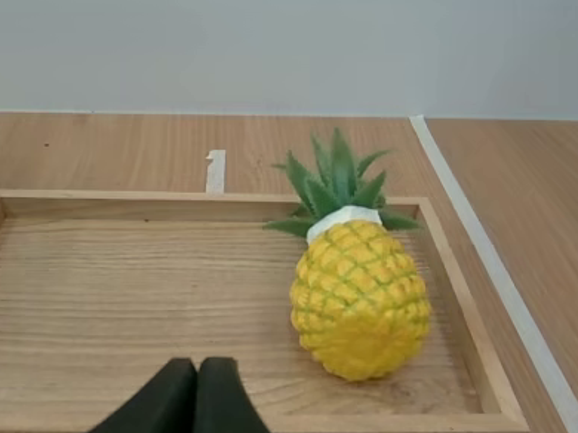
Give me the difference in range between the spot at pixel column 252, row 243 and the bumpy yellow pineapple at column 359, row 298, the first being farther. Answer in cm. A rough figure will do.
Roughly 11 cm
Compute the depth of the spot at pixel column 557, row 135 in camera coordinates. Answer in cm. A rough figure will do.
Roughly 48 cm
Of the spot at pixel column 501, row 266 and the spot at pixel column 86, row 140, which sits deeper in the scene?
The spot at pixel column 86, row 140
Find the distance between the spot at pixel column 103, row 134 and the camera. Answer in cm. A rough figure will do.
Roughly 44 cm
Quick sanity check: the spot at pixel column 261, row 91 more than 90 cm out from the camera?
No
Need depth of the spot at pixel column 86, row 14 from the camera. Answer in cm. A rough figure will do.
Roughly 43 cm
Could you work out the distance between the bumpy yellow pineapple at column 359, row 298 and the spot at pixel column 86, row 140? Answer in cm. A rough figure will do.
Roughly 29 cm
